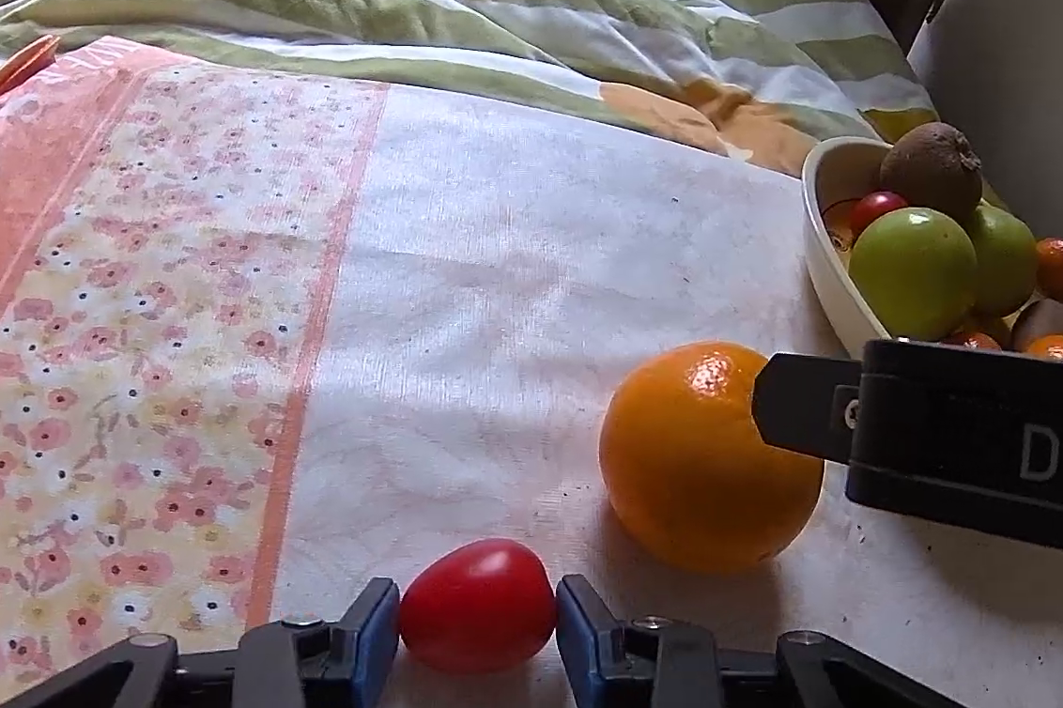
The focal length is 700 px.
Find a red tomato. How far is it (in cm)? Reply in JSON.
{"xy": [477, 613], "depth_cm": 13.9}
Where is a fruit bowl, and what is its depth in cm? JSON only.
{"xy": [842, 168], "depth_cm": 27.6}
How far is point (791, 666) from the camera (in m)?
0.090
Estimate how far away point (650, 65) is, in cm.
65.9
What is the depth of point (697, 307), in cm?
24.1
